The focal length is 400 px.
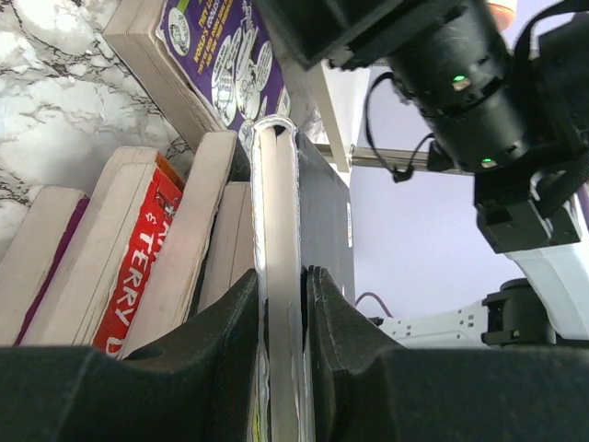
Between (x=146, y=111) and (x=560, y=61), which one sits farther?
(x=146, y=111)

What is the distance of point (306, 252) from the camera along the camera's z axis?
147mm

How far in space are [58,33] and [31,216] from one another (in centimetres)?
8.2

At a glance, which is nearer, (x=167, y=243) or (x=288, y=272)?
(x=288, y=272)

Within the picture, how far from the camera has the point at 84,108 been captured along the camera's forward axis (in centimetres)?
19.6

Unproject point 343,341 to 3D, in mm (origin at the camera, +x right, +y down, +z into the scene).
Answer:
(10, 24, 80)

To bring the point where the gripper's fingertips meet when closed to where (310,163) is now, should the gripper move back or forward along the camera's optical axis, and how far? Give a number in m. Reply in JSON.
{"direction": "forward", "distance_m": 0.019}

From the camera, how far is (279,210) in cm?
13.7

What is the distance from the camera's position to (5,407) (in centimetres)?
3.1

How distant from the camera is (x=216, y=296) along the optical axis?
15.7 cm

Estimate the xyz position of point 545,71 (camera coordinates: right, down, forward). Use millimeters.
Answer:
(127, -76, 198)

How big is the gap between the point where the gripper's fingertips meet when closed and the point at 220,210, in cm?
4.6

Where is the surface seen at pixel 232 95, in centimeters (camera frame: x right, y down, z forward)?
(-4.3, -8.8, 28.1)

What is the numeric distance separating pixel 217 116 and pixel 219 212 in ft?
0.334

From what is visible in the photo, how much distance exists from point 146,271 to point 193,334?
3.07 inches

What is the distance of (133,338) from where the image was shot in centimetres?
14.3

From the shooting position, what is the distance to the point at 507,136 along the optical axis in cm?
22.0

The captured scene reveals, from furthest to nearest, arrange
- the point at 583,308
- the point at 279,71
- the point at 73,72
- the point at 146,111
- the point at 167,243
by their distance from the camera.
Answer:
1. the point at 279,71
2. the point at 583,308
3. the point at 146,111
4. the point at 73,72
5. the point at 167,243

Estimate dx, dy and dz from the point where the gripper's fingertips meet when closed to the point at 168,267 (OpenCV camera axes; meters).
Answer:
(-0.045, -0.002, 0.007)

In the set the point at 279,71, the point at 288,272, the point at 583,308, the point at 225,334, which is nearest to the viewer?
the point at 225,334

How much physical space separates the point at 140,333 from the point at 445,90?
182 millimetres

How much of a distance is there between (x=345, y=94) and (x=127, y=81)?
27.7 centimetres

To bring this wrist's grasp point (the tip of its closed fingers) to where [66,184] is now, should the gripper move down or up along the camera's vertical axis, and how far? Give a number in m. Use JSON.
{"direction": "up", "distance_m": 0.038}

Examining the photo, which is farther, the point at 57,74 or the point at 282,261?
the point at 57,74

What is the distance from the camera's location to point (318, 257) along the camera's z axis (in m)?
0.174

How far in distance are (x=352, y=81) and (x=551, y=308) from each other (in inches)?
12.51

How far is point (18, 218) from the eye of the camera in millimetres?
171
